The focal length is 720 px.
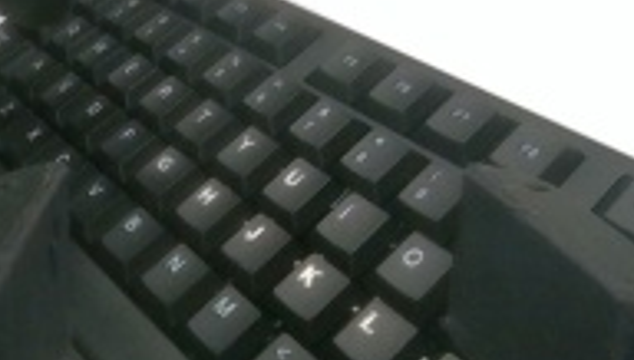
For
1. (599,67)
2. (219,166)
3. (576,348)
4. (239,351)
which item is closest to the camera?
(576,348)

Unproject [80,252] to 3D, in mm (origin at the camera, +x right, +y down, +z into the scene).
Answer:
(-63, 19, 183)

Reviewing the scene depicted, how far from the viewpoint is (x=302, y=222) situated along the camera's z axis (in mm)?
179

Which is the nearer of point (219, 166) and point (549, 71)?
point (219, 166)

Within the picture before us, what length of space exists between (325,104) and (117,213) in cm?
6.4

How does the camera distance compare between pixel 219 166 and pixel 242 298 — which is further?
pixel 219 166

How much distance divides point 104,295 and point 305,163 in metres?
0.06

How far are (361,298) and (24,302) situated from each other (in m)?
0.10

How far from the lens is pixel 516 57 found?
232mm

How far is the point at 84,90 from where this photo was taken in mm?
222

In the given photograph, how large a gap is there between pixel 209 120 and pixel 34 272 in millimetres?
125

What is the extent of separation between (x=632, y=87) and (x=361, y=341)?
0.383 feet

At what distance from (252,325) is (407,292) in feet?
0.11

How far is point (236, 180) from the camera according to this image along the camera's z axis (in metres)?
0.19

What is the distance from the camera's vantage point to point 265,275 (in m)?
0.17

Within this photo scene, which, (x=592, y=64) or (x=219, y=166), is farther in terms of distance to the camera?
(x=592, y=64)

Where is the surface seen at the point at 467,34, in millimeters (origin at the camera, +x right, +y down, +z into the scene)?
(47, -47, 241)

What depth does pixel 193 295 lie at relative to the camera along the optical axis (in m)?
0.17

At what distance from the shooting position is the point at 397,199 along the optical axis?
0.578 feet

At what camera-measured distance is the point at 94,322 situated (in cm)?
17.0

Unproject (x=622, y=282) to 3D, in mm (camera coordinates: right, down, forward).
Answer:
(29, 10, 74)

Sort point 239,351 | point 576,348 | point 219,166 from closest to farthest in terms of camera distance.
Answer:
point 576,348 → point 239,351 → point 219,166

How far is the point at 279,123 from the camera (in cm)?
20.0
